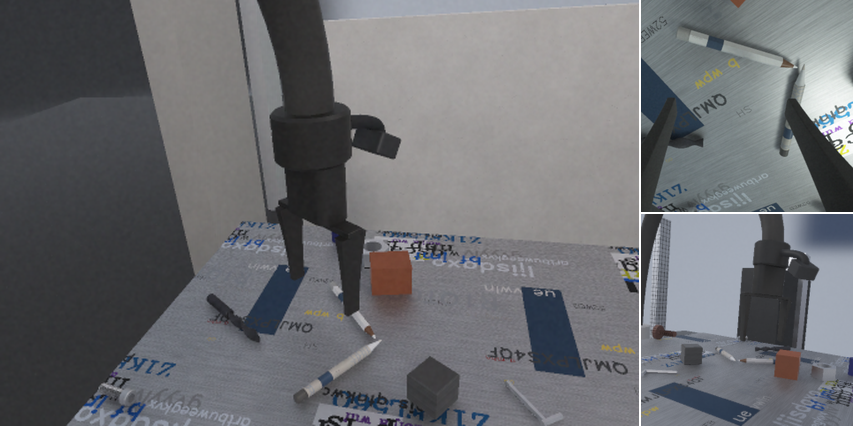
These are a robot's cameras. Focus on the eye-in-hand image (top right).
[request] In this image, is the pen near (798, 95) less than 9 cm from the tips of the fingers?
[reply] Yes
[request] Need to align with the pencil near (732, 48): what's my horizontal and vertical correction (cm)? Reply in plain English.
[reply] To line the gripper up with the pencil near (732, 48), it should move 0.1 cm right and 3.7 cm up.
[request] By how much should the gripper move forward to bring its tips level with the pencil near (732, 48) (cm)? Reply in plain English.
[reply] Ignoring sideways offset, the pencil near (732, 48) is ahead of the fingertips along the tool axis by 2.9 cm.
